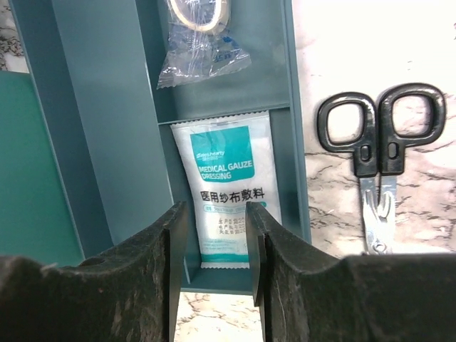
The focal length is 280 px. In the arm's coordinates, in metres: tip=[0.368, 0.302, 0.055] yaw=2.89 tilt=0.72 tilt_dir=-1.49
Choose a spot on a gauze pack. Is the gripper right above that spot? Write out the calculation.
Gauze pack: pixel (226, 153)
Where the gripper would land: (230, 192)
Offset right in the picture ≈ -0.002 m
Offset up in the picture ≈ 0.024 m
Picture right, in the arm's axes = (cos(yaw), sin(yaw)) = (cos(2.89), sin(2.89)) = (-0.969, 0.249)
Picture up, in the arm's axes = (-sin(yaw), cos(yaw)) = (-0.249, -0.969)
Move = offset right · picture right + offset up · picture up = -0.002 · (-0.969, 0.249) + 0.024 · (-0.249, -0.969) = (-0.004, -0.024) m
New position = tip + move = (0.368, 0.302) + (-0.004, -0.024) = (0.364, 0.278) m
Length of the move = √((-0.004)² + (-0.024)²) = 0.024 m
Lined up (within 0.02 m)? 0.024 ≥ 0.02, so no
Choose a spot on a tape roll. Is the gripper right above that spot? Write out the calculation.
Tape roll: pixel (217, 24)
Where the gripper would land: (230, 192)
Offset right in the picture ≈ -0.004 m
Offset up in the picture ≈ 0.094 m
Picture right, in the arm's axes = (cos(yaw), sin(yaw)) = (cos(2.89), sin(2.89)) = (-0.969, 0.249)
Picture up, in the arm's axes = (-sin(yaw), cos(yaw)) = (-0.249, -0.969)
Move = offset right · picture right + offset up · picture up = -0.004 · (-0.969, 0.249) + 0.094 · (-0.249, -0.969) = (-0.020, -0.092) m
New position = tip + move = (0.368, 0.302) + (-0.020, -0.092) = (0.348, 0.210) m
Length of the move = √((-0.020)² + (-0.092)²) = 0.094 m
Lined up (within 0.02 m)? 0.094 ≥ 0.02, so no
